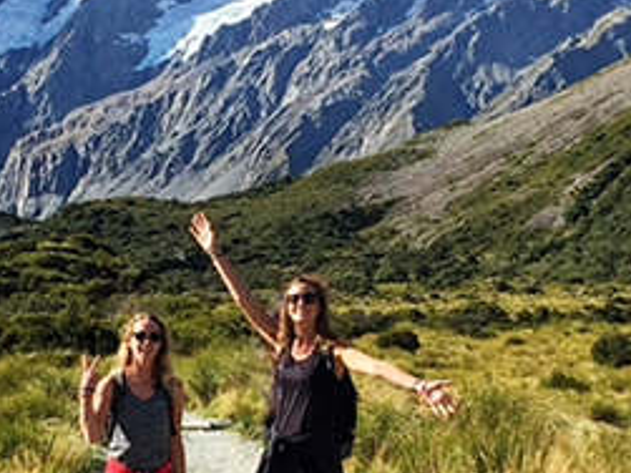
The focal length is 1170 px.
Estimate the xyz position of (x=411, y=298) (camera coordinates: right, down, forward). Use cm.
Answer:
(617, 394, 7662)

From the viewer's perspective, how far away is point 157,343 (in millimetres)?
7368

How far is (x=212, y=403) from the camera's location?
2280 cm

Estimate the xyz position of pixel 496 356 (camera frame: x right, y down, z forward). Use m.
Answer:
(5.59, 3.67, 36.64)

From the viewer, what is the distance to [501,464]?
12.0 meters

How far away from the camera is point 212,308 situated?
163ft

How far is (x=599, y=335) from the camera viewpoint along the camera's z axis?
41.8 m

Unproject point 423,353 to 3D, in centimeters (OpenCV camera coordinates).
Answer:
(334, 361, 3668)

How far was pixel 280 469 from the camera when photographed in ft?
22.6

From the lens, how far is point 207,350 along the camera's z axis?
97.9 feet

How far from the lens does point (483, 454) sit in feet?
39.7

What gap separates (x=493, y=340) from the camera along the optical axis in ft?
140
